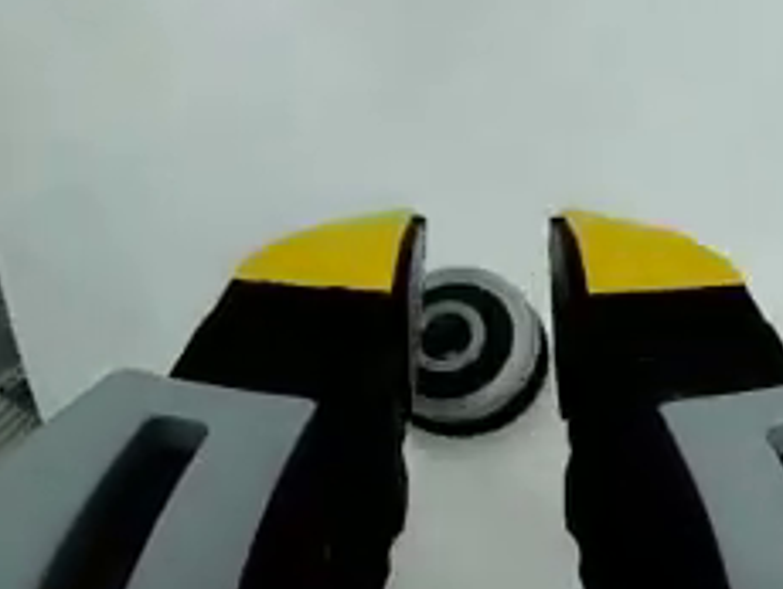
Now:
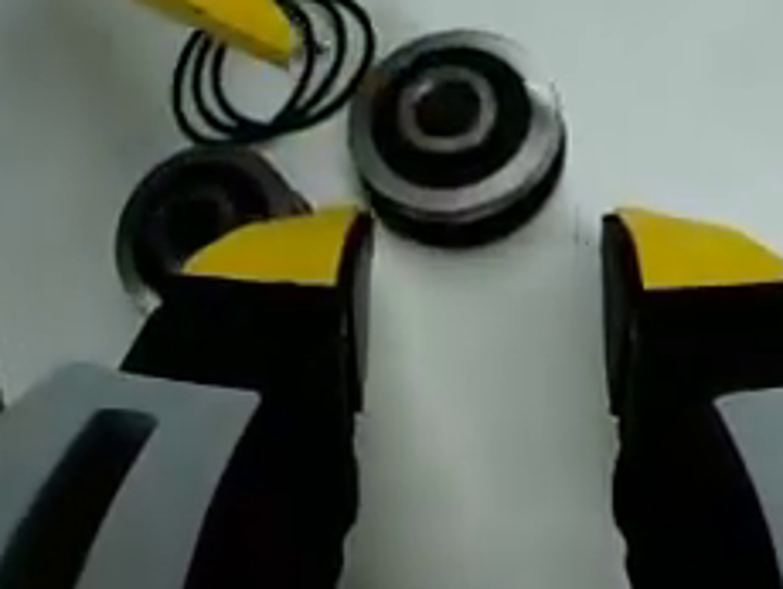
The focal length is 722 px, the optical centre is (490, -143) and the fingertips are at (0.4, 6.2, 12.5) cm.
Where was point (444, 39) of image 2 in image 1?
[432, 280]
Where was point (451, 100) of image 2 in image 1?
[448, 329]
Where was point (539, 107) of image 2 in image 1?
[519, 322]
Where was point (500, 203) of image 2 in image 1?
[497, 403]
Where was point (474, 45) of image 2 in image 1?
[458, 282]
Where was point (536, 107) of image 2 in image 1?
[517, 322]
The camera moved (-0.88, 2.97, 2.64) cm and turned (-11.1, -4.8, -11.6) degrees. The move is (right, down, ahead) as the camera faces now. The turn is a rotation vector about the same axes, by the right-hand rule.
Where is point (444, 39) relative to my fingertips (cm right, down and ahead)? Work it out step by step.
Same point in image 1: (432, 280)
Lens distortion: too large to triangulate
Depth by eye ≈ 14.5 cm
Right of the camera = (x - centre x) · depth / focal length = (444 - 490) · 14.5 / 722 = -0.9 cm
Down from the camera = (y - centre y) · depth / focal length = (39 - (-143)) · 14.5 / 722 = 3.7 cm
From the fingertips = (right, down, depth) - fingertips = (-0.9, 3.7, 14.5) - (0.4, 6.2, 12.5) = (-1.3, -2.5, 2.0) cm
Between the fingers? no
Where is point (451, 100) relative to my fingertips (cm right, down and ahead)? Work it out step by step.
Same point in image 1: (448, 329)
Lens distortion: too large to triangulate
Depth by eye ≈ 13.4 cm
Right of the camera ≈ -0.8 cm
Down from the camera ≈ 4.7 cm
From the fingertips = (right, down, depth) - fingertips = (-0.8, 4.7, 13.4) - (0.4, 6.2, 12.5) = (-1.2, -1.5, 0.9) cm
Between the fingers? maybe
